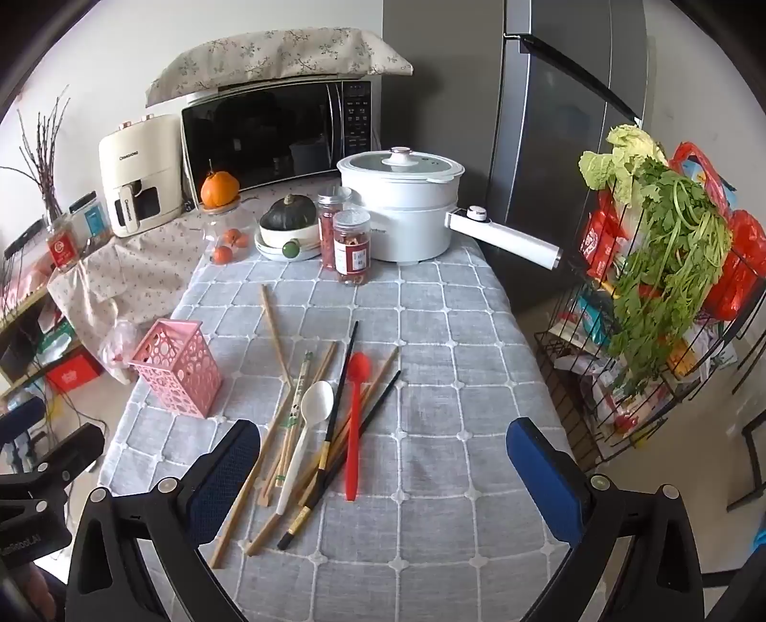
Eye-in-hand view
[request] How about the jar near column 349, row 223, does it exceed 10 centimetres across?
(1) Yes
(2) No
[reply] (2) No
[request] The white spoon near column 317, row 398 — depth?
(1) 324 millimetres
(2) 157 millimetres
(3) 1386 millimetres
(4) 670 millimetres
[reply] (1) 324 millimetres
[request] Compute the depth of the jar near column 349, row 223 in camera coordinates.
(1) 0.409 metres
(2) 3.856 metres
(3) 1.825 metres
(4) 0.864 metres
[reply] (1) 0.409 metres
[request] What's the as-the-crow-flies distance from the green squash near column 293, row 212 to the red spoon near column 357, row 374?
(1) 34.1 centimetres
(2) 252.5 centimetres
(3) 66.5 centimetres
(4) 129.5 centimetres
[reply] (1) 34.1 centimetres
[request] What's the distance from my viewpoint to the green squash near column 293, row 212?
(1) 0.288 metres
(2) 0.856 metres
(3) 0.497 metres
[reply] (3) 0.497 metres
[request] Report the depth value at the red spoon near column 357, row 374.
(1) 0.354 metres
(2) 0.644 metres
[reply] (1) 0.354 metres
